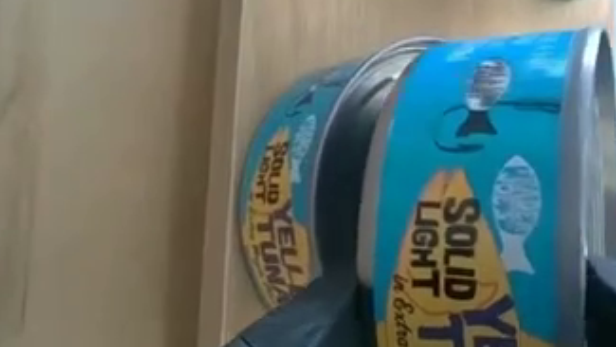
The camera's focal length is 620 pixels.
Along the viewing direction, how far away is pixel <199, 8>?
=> roughly 8 inches
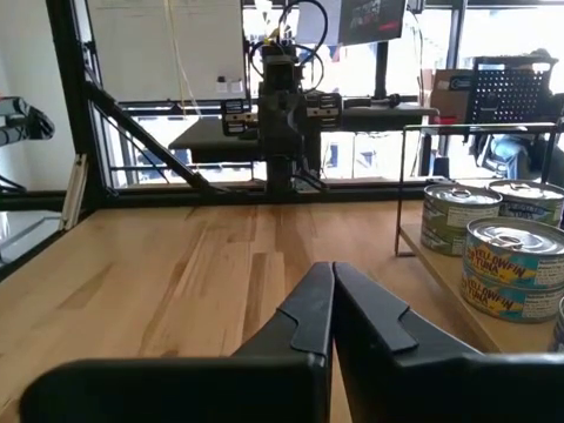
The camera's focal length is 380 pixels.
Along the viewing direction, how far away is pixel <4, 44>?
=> roughly 113 inches
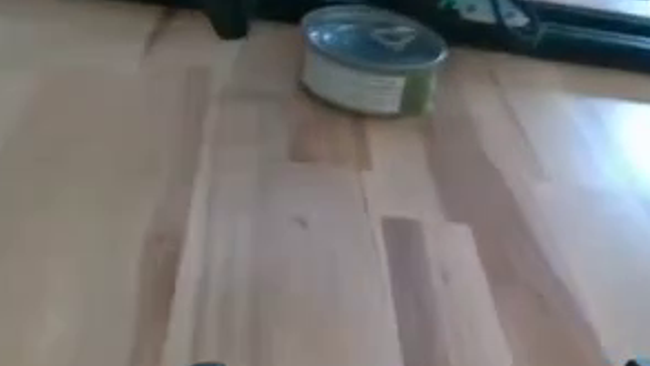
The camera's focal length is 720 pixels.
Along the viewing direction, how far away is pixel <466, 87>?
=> roughly 19 inches
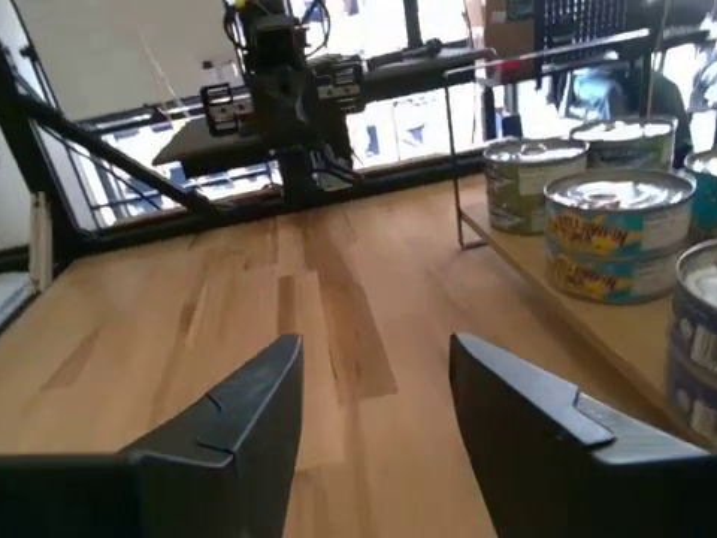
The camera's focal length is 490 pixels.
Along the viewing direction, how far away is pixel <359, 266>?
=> roughly 21 inches
